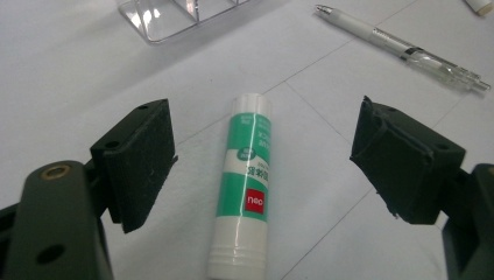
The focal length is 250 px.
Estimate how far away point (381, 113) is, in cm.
8.9
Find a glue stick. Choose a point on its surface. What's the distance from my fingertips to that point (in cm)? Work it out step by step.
Where the fingertips would meet: at (258, 129), depth ~ 10.8 cm
Glue stick: at (237, 254), depth ~ 10.8 cm
Ahead = object depth - fingertip depth = 10.8 - 10.8 = 0.0 cm
Right of the fingertips ~ -0.9 cm
Down from the fingertips ~ 5.4 cm
Straight-line distance = sqrt(ahead**2 + right**2 + down**2) = sqrt(0.0**2 + (-0.9)**2 + 5.4**2) = 5.5 cm
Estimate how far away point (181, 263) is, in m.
0.124
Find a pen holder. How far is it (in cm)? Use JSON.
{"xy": [160, 18], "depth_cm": 20.8}
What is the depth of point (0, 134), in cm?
14.7
